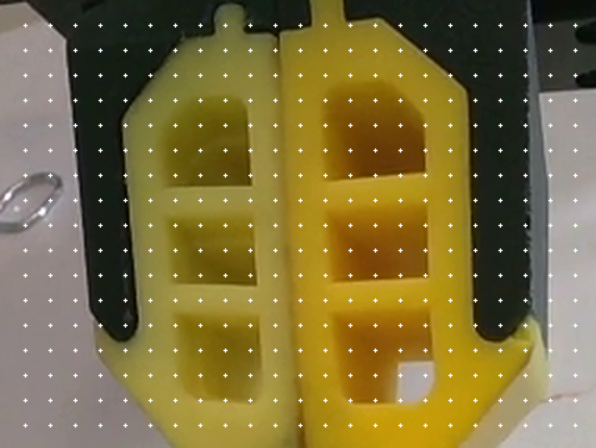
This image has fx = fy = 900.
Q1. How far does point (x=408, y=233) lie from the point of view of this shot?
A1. 0.096 m

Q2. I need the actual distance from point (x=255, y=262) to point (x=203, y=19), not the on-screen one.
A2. 0.029 m

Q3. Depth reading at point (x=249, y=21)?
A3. 0.100 m

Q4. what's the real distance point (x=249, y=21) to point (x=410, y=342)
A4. 0.040 m

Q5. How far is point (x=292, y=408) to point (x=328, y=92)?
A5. 0.034 m

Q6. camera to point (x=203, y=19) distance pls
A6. 0.103 m

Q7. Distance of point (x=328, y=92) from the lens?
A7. 0.095 m

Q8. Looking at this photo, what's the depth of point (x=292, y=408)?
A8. 0.097 m

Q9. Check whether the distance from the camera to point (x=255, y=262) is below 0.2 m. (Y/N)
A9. Y

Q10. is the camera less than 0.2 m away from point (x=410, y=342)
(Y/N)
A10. Y

